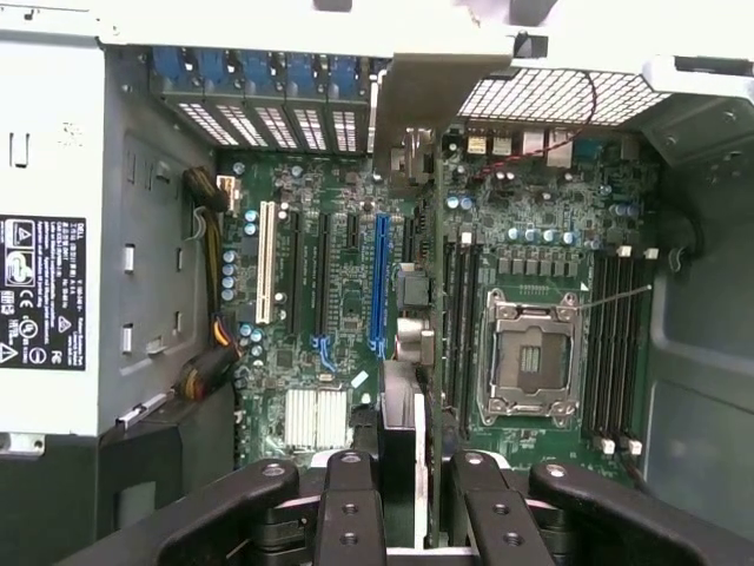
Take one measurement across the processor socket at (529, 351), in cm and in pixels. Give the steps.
Actual size ≈ 8.3 cm
Opposite edges: (527, 415), (531, 305)
Size in the image = √((531 - 527)² + (415 - 305)²) = 110 px
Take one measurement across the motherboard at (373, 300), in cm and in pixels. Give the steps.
Actual size ≈ 31.8 cm
Opposite edges: (221, 296), (649, 309)
Size in the image = √((649 - 221)² + (309 - 296)²) = 428 px
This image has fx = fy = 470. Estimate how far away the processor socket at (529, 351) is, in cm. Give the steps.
Distance = focal length × actual size / size in the image = 470 × 8.3 / 110 = 35.5 cm
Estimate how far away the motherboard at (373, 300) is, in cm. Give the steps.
Distance = focal length × actual size / size in the image = 470 × 31.8 / 428 = 34.9 cm
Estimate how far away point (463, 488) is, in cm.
9.7
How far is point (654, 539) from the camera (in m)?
0.08
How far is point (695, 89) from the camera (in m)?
0.21
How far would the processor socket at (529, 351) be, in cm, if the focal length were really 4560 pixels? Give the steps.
Distance = focal length × actual size / size in the image = 4560 × 8.3 / 110 = 344.1 cm
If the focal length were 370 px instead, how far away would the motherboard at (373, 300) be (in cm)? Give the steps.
Distance = focal length × actual size / size in the image = 370 × 31.8 / 428 = 27.5 cm
